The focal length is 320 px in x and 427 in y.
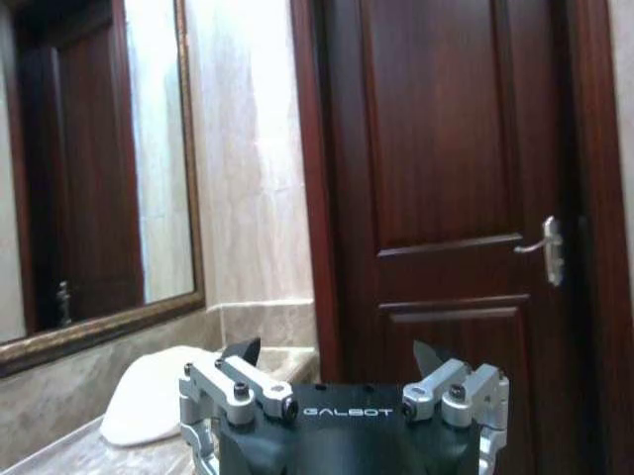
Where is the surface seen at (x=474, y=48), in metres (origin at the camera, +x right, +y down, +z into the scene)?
(0.474, -0.441, 0.982)

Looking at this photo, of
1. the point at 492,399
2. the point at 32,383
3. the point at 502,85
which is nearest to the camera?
the point at 492,399

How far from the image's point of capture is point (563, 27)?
86.4cm

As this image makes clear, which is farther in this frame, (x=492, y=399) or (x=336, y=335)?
(x=336, y=335)

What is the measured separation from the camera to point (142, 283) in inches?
51.83

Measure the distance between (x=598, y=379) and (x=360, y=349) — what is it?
66.1 cm

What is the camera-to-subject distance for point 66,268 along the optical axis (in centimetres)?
161.9

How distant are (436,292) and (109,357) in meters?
0.937

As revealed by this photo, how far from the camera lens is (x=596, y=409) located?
85.4 centimetres

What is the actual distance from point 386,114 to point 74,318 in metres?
1.560

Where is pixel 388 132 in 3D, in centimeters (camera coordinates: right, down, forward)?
(23.2, -27.4, 108.2)

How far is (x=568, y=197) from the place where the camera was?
89.4cm

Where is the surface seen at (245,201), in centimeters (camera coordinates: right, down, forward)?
(-27.2, -10.7, 117.5)

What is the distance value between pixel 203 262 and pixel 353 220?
1.780 feet

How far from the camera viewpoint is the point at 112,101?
4.913 ft

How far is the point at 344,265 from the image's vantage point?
3.752ft

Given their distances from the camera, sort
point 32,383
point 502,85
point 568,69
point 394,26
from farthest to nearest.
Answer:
1. point 394,26
2. point 502,85
3. point 568,69
4. point 32,383

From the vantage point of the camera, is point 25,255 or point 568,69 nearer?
point 568,69

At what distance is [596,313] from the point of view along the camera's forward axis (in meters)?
0.818

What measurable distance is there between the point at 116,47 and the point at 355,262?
1.213 meters

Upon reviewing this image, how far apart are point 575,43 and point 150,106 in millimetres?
1439

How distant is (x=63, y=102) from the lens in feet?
5.300
